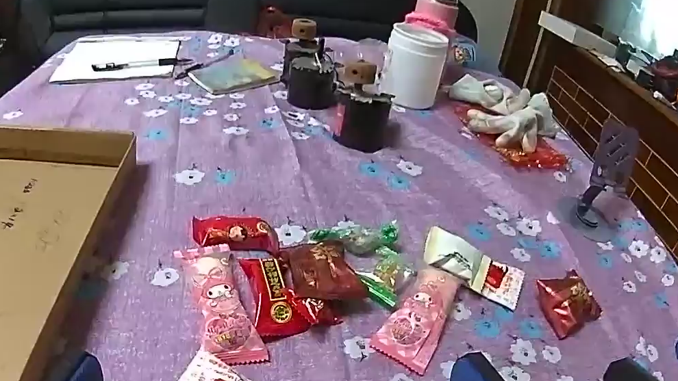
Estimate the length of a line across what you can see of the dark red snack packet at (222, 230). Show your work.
Physical span ≈ 6.4 cm
Endpoints: (192, 227), (276, 237)
Span in pixels = sqrt((276 - 192)^2 + (237 - 227)^2) = 85 px
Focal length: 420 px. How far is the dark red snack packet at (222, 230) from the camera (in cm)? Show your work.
Distance from the camera = focal length * physical span / span in pixels = 420 * 6.4 / 85 = 31.6 cm
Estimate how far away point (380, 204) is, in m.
0.380
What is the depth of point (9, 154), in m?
0.375
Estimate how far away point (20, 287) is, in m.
0.260
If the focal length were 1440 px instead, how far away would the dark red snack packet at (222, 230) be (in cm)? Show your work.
Distance from the camera = focal length * physical span / span in pixels = 1440 * 6.4 / 85 = 108.4 cm
